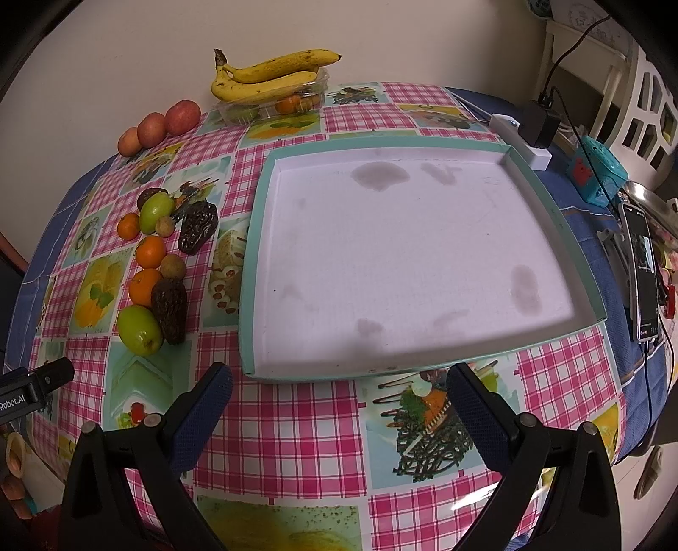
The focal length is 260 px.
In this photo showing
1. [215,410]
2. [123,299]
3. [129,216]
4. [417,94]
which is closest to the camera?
[215,410]

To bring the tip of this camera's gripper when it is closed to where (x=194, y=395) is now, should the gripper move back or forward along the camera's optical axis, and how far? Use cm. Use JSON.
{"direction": "back", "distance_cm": 5.4}

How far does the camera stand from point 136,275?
0.624 feet

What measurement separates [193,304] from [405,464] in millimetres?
210

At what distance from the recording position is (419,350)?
0.172 metres

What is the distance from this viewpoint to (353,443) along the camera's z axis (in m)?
0.146

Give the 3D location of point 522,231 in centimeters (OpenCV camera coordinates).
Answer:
(18.8, -6.1, 21.1)

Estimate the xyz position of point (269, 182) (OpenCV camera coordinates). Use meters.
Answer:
(-0.069, -0.111, 0.242)

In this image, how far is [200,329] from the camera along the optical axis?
0.195 meters

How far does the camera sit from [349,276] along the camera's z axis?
202 mm

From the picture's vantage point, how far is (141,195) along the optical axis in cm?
25.2

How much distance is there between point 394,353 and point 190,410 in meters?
0.136

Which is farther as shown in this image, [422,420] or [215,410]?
[422,420]

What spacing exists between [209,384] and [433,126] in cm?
38.5

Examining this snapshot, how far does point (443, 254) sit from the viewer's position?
0.204 metres

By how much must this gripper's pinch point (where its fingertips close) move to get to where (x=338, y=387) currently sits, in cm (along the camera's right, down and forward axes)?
(0.0, 2.8, 3.8)

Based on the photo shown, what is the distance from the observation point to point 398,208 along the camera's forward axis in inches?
9.09

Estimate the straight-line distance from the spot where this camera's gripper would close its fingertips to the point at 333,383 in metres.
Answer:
0.047

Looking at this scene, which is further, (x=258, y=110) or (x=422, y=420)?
(x=258, y=110)

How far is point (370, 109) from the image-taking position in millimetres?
340

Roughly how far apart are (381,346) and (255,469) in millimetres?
124

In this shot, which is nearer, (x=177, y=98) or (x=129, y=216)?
(x=129, y=216)

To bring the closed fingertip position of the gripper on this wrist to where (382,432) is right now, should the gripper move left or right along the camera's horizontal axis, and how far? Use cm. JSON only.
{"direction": "right", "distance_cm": 2.8}

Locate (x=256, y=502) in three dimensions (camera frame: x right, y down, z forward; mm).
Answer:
(-55, 142, 126)

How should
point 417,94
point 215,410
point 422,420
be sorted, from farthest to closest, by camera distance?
1. point 417,94
2. point 422,420
3. point 215,410

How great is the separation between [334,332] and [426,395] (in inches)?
3.09

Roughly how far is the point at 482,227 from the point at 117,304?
392mm
